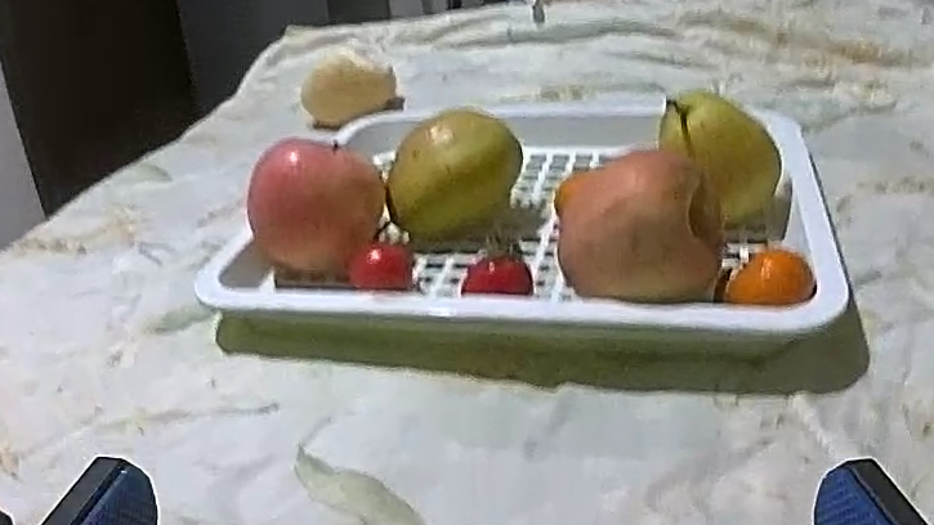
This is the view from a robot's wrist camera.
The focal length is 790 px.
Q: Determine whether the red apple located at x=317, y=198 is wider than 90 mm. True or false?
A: false
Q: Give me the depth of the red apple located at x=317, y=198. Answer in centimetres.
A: around 39.7 cm
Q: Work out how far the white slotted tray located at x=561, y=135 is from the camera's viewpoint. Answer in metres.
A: around 0.545 m
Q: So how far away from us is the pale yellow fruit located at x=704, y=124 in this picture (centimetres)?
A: around 39.6 cm
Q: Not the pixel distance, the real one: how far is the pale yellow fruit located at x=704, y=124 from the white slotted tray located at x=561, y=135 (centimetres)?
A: around 16.1 cm
